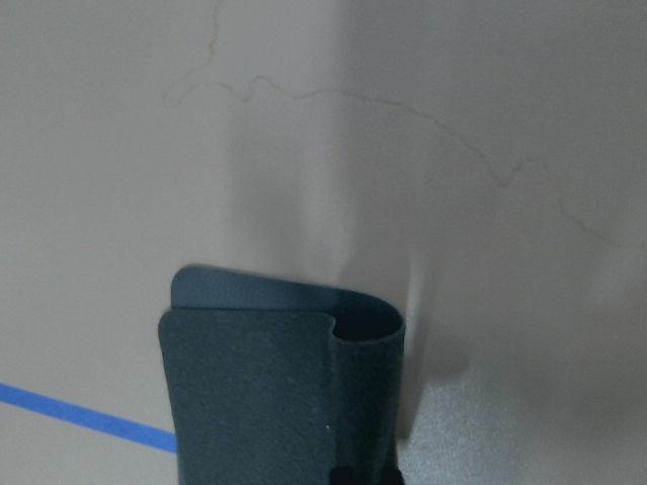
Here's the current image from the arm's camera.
Relative to the camera, point (474, 109) sits at a depth of 13.3 cm.
As the crow flies, point (625, 326) to point (474, 109) is 7.9 cm.
The z-distance from the camera to point (565, 408) is 15.1 cm.
Point (64, 424) and point (625, 326) differ in depth, and the closer of them is point (625, 326).
Measured from the camera, point (394, 256) is 15.1 cm away.
The distance from the camera to point (285, 223) is 15.7 cm.
The depth at point (249, 399) is 17.5 cm.
The segment joining point (565, 408) and point (249, 399) has a length of 10.9 cm.
